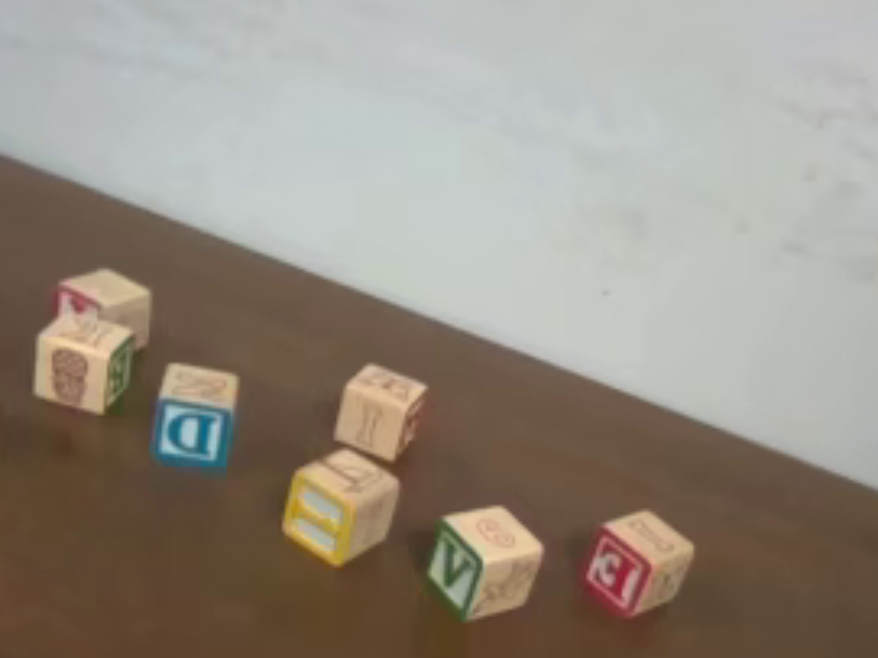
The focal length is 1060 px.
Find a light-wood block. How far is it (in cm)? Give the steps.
Pixel: (636, 565)
Endpoints: (613, 611), (658, 521)
Size in pixels = sqrt((658 - 613)**2 + (611 - 521)**2) = 101 px
Actual size ~ 4.2 cm
Depth = focal length * actual size / size in pixels = 1060 * 4.2 / 101 = 44.1 cm
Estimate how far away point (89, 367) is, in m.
0.44
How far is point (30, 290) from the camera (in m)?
0.53
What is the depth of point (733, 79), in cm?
55.8
